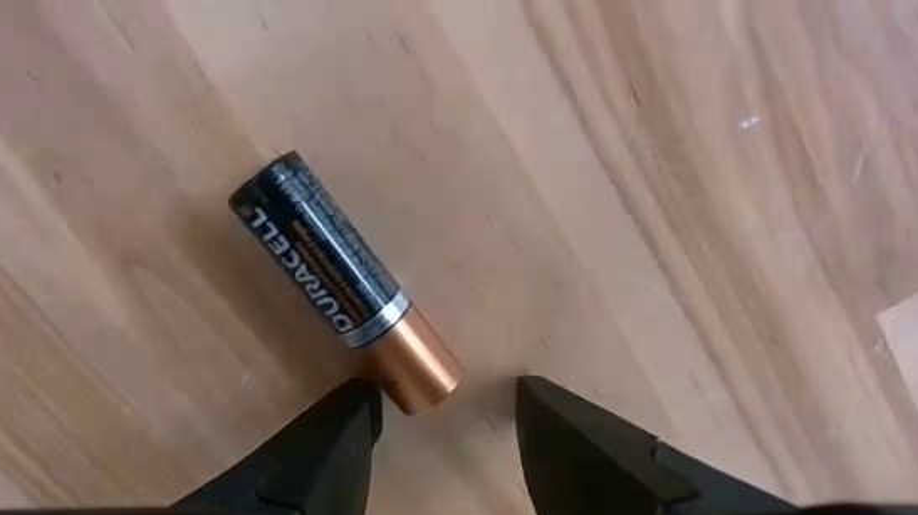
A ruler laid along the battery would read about 2 in.
